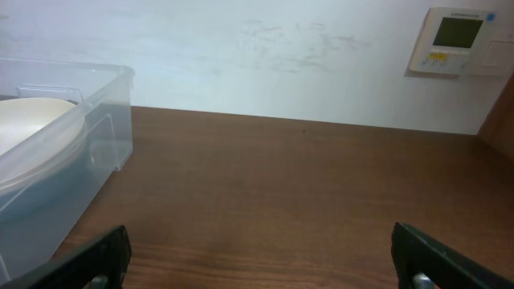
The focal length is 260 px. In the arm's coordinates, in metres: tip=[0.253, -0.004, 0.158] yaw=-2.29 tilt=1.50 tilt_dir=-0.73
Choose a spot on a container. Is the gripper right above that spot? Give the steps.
Container: pixel (52, 180)
Spot straight below the gripper: below the picture
Error right in the picture ≈ -0.191 m
Error up in the picture ≈ 0.136 m
Picture right, in the arm's axes = (cos(yaw), sin(yaw)) = (cos(-2.29), sin(-2.29)) = (-0.659, -0.752)
Picture up, in the arm's axes = (-sin(yaw), cos(yaw)) = (0.752, -0.659)
Move = error right × picture right + error up × picture up = -0.191 × (-0.659, -0.752) + 0.136 × (0.752, -0.659) = (0.228, 0.054) m
Target = tip + move = (0.253, -0.004) + (0.228, 0.054) = (0.481, 0.050) m
Distance to move = √(0.228² + 0.054²) = 0.234 m
Lined up (within 0.02 m)? 0.234 ≥ 0.02, so no
